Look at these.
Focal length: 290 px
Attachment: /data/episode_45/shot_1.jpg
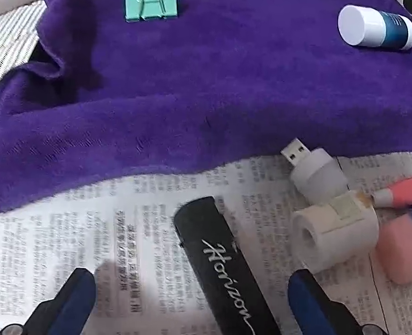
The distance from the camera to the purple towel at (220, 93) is 12.5 cm.
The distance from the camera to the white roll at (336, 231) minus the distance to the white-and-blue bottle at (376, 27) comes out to -8.6 cm.
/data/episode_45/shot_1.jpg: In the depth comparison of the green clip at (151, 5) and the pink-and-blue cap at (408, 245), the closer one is the pink-and-blue cap.
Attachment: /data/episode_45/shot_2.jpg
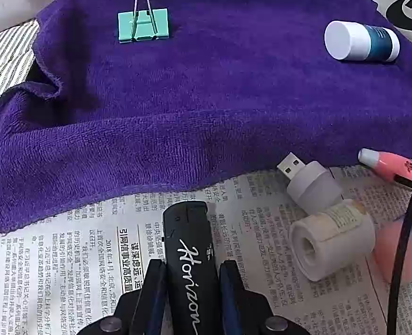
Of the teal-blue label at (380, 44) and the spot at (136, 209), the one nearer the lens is the spot at (136, 209).
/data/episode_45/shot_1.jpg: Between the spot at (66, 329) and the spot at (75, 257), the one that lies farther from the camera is the spot at (75, 257).
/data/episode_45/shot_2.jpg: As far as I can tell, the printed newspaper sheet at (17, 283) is 11.0 cm from the camera.
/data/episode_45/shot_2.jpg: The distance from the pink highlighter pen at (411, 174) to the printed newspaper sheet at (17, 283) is 22.8 cm.
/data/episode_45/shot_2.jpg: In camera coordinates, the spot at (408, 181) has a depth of 14.6 cm.
